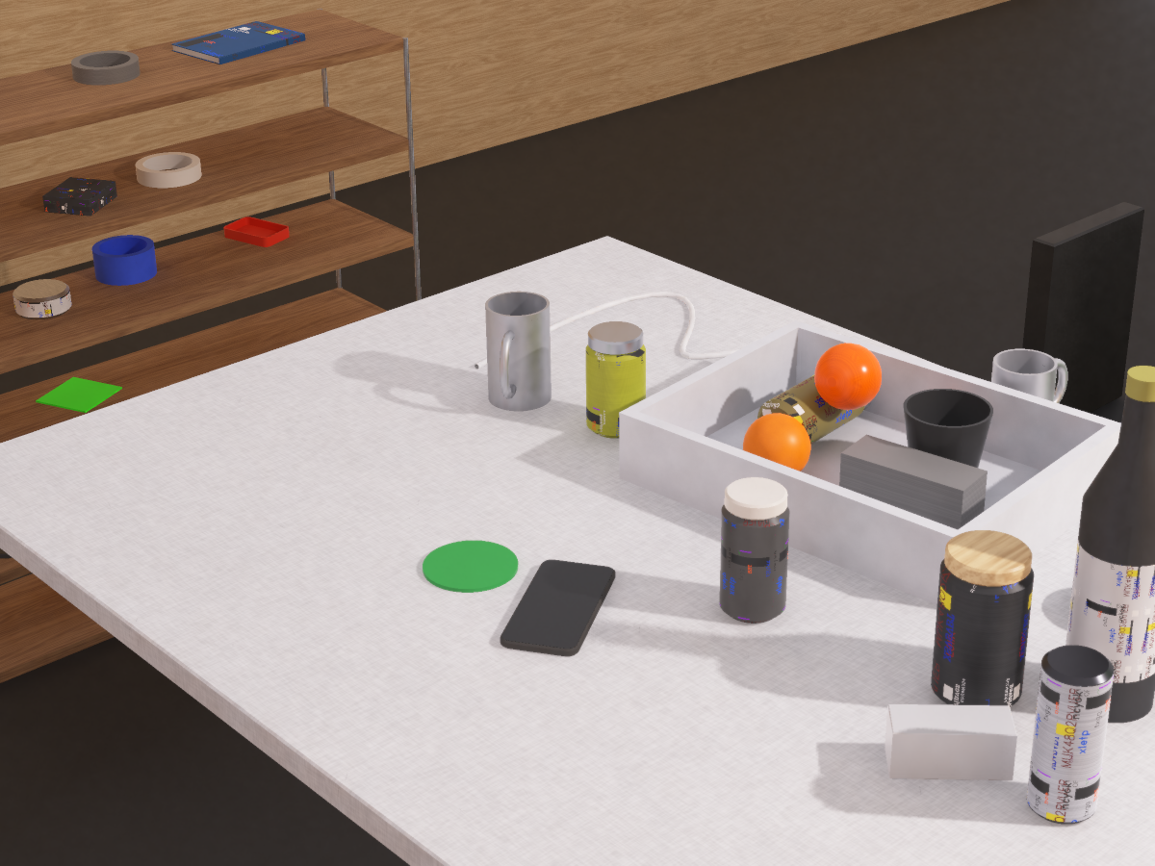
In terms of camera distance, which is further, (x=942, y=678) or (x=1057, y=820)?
(x=942, y=678)

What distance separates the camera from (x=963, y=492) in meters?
1.91

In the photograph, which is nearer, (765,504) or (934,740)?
(934,740)

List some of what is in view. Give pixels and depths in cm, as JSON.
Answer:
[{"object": "jar", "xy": [754, 549], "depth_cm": 176.7}, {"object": "phone", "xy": [558, 608], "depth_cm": 182.0}]

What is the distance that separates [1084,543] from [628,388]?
2.027 ft

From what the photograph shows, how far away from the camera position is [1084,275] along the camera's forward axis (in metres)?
3.73

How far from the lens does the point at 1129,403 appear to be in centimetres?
156.7

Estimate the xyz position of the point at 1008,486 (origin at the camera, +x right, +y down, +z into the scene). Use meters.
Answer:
(0.433, 0.054, 2.026)

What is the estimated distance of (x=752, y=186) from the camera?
509.1 cm

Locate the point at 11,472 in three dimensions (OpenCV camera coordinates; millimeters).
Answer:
(-586, 41, 2085)

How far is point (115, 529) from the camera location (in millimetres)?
1976

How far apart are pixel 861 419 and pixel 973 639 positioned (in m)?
0.56

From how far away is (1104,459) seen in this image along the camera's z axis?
6.466ft

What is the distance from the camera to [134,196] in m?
3.07

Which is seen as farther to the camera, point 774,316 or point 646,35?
point 646,35

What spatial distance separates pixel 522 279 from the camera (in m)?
2.53

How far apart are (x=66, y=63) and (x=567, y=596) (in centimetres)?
303.9

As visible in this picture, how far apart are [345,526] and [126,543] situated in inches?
8.30
